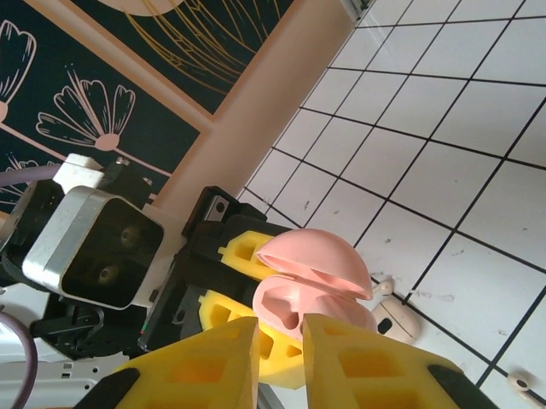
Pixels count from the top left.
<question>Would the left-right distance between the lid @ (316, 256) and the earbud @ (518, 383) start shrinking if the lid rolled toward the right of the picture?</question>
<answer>yes</answer>
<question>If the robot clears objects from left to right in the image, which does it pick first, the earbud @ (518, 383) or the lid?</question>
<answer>the lid</answer>
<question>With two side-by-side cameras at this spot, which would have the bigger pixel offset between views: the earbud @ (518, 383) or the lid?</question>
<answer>the lid</answer>
